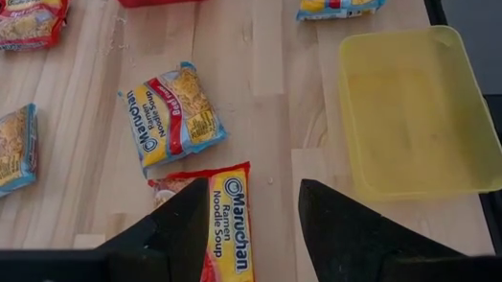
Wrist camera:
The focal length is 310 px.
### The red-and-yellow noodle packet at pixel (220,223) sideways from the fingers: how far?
Estimate: 2.1 centimetres to the left.

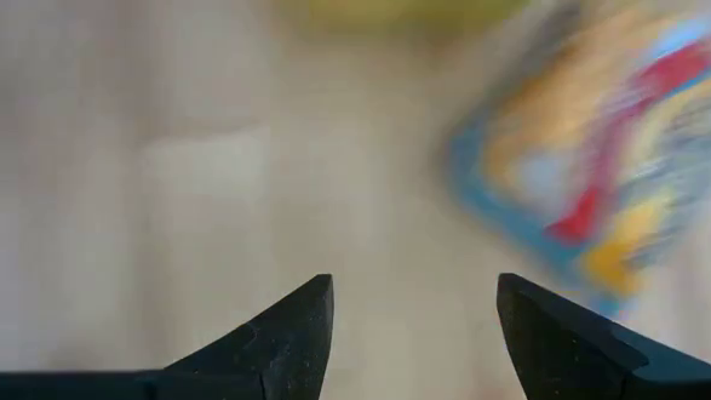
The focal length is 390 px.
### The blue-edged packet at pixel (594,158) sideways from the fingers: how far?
Estimate: 9.8 centimetres to the right.

